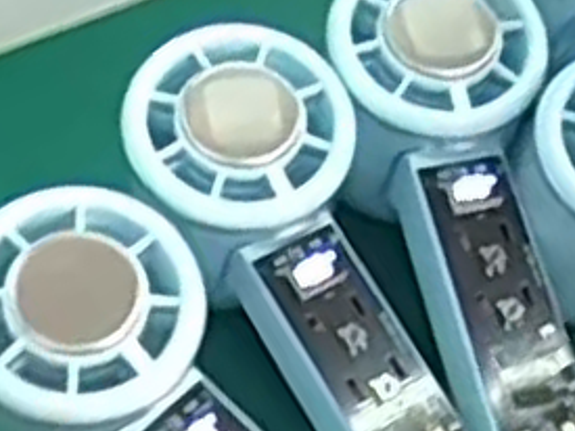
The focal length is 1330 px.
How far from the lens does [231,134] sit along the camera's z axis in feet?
1.067

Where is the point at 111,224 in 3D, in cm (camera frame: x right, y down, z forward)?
(-4.1, 0.2, 31.2)

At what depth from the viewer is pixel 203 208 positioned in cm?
32.2

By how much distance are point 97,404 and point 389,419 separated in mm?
71

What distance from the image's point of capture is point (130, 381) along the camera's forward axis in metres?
0.294

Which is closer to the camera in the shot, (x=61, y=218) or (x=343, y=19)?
(x=61, y=218)

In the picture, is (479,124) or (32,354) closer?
(32,354)

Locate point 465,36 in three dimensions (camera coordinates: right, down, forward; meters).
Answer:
(0.046, -0.046, 0.347)

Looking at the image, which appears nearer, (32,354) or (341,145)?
(32,354)

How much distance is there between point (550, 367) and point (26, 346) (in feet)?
0.419

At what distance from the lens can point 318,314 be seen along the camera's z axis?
32.6 cm

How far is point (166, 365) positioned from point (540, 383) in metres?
0.093

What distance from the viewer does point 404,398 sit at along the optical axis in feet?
1.043

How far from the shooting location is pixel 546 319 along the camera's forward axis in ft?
1.097

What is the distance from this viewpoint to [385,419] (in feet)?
1.034

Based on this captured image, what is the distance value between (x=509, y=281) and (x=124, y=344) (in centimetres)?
10.2

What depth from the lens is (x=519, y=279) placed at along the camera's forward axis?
338mm

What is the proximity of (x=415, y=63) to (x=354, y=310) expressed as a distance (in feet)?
0.222

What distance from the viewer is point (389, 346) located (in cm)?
32.3

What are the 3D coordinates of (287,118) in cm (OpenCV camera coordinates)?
(0.0, -2.4, 33.1)
